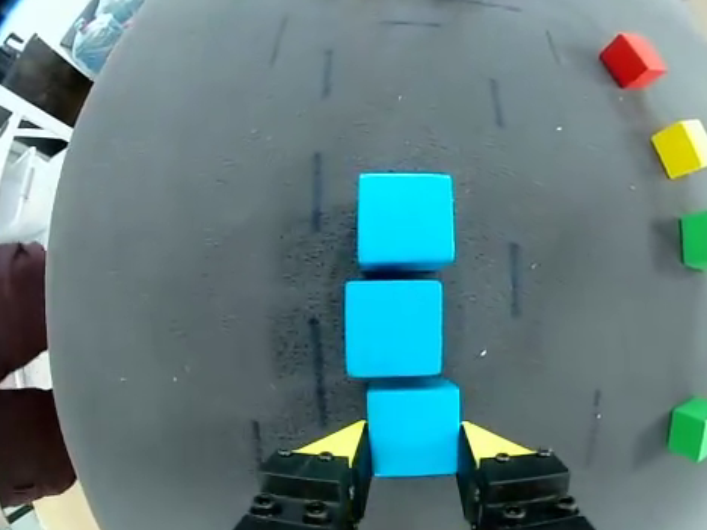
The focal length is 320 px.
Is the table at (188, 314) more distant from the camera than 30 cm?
No.

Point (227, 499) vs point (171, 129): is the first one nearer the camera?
Yes.

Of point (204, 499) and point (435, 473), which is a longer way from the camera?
Point (204, 499).

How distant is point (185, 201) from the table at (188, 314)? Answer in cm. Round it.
5 cm.

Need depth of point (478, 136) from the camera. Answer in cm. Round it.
13 cm.

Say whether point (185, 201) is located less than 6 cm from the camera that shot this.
No.

